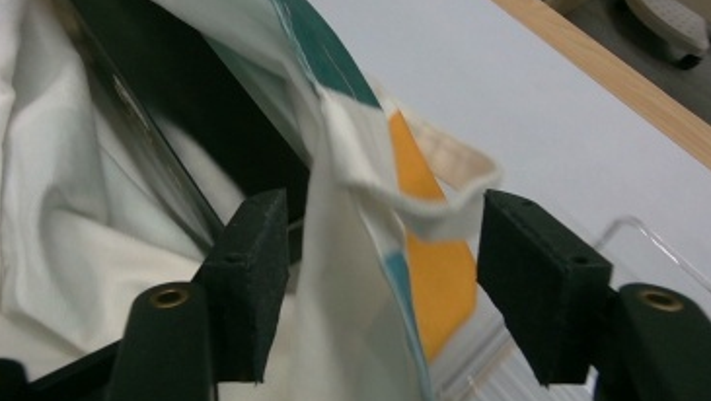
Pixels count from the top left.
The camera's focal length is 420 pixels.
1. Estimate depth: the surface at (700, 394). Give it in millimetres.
approximately 50 mm
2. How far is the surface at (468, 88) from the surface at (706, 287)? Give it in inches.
approximately 8.2 in
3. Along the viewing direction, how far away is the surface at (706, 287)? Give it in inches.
approximately 11.1 in
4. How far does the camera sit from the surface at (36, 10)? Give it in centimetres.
approximately 22.7 cm
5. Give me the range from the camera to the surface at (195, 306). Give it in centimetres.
approximately 6.4 cm
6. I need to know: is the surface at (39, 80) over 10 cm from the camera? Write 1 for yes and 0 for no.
1
